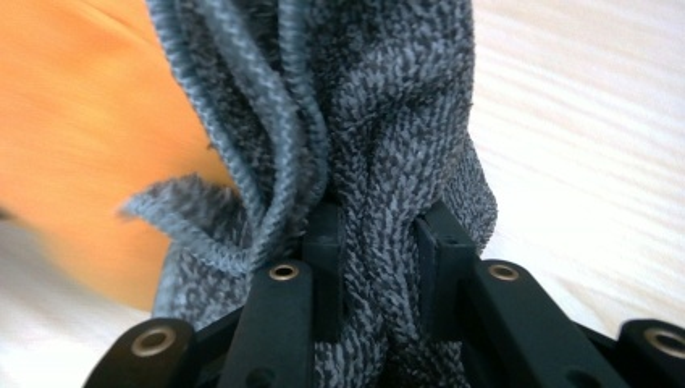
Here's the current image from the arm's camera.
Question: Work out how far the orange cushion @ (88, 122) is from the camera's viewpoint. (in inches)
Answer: 7.3 inches or so.

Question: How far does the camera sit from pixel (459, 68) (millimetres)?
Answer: 76 millimetres or so.

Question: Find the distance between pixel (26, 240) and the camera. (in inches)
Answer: I'd say 6.8 inches.

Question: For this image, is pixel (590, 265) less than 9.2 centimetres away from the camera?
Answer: Nope

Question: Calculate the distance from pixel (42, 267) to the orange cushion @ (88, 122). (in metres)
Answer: Approximately 0.076 metres.

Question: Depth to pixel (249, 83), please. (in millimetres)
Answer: Close to 74 millimetres.

